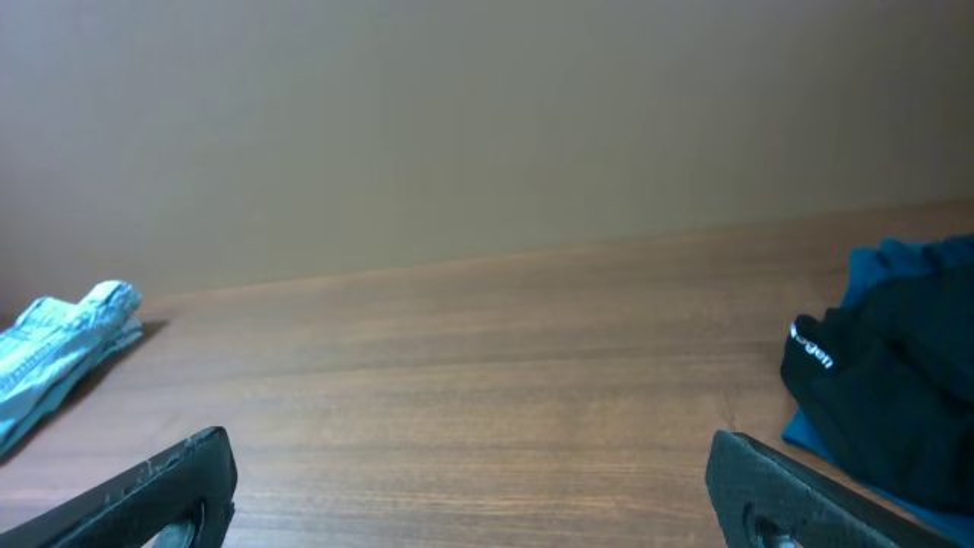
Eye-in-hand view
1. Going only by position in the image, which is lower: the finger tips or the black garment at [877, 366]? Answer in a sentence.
In the image, the finger tips appear lower than the black garment at [877, 366].
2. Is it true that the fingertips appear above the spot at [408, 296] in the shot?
No.
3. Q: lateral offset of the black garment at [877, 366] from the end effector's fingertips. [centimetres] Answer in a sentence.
The TCP must translate sideways to align with the black garment at [877, 366], by 23.4 cm to the right.
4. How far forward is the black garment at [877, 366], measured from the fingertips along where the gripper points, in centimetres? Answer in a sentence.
Counting only the direction the gripper points, the black garment at [877, 366] is ahead of the jaw tips by 17.2 cm.
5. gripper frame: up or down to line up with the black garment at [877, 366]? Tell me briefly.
The gripper should go down.
